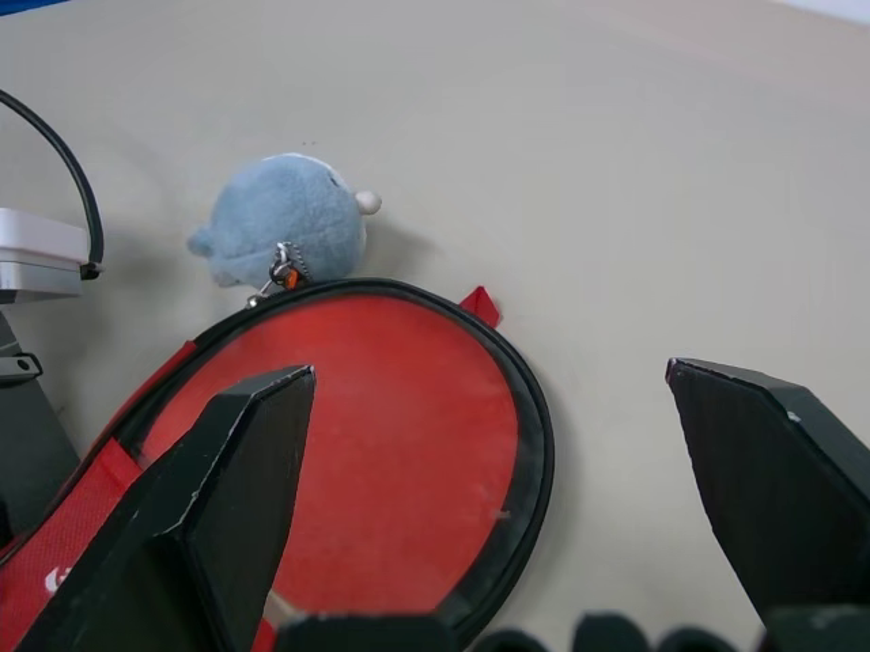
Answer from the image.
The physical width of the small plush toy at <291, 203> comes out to 0.074 metres.
